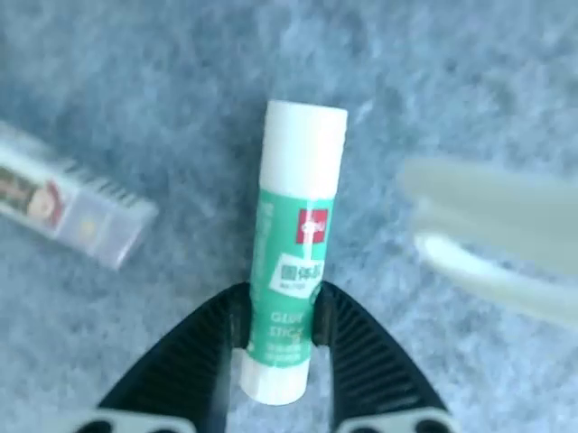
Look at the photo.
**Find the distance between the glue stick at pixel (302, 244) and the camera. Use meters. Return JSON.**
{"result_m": 0.101}

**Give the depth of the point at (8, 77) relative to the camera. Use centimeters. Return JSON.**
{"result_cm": 10.4}

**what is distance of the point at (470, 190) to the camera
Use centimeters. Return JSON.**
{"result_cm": 11.5}

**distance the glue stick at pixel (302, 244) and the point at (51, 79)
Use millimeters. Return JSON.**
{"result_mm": 77}

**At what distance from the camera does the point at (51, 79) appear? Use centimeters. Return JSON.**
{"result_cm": 10.4}

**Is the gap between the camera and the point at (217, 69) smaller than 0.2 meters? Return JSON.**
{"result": true}

